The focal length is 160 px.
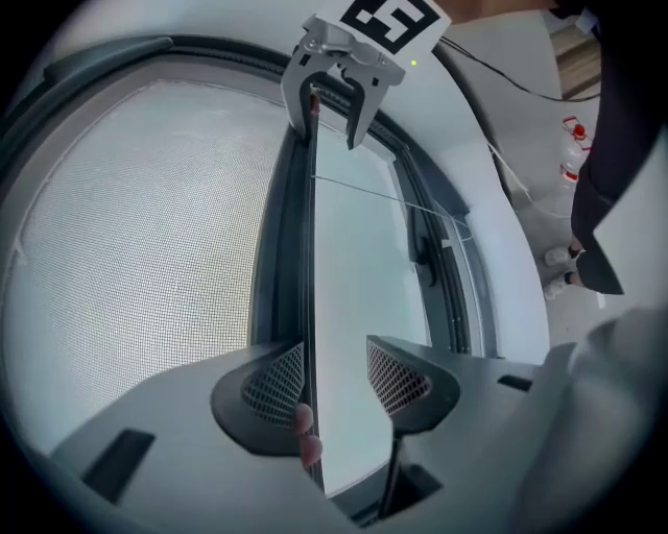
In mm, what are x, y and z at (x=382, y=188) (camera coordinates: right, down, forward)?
(130, -208, 391)

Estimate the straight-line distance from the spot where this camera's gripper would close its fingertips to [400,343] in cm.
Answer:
4.4

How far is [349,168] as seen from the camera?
1.107 feet

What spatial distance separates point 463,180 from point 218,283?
101.9 cm

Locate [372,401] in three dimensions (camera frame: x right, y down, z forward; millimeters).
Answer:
(54, 197, 182)

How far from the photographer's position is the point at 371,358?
0.094m

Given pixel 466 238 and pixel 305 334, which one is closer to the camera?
pixel 305 334

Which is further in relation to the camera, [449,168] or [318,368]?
[449,168]

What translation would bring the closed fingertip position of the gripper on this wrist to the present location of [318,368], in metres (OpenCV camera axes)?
(-0.026, 0.067, 0.052)

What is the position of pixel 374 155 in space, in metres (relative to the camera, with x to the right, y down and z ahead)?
(0.129, -0.354, 0.443)

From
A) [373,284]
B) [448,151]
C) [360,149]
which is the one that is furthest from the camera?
[448,151]

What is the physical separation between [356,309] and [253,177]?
0.241 metres

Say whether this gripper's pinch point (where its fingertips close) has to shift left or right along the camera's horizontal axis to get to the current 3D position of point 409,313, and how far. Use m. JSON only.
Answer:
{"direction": "right", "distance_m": 0.139}

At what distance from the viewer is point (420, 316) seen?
301 millimetres

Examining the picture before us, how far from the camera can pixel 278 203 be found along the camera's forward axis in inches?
4.61

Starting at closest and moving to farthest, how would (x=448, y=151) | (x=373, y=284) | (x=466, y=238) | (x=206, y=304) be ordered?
(x=206, y=304) → (x=373, y=284) → (x=448, y=151) → (x=466, y=238)

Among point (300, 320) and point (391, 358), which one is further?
point (300, 320)

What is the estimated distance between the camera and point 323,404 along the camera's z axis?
0.149 metres

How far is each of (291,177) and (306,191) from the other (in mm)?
19

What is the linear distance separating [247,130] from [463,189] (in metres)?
0.985

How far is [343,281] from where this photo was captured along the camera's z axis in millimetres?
224

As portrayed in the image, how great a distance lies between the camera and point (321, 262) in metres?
0.213

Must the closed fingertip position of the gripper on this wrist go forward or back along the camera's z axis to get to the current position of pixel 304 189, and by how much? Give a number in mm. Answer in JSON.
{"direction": "forward", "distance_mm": 22}

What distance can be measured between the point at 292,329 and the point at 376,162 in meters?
0.518

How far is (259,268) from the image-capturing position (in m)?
0.101

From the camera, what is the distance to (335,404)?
156mm

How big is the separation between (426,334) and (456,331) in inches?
2.51
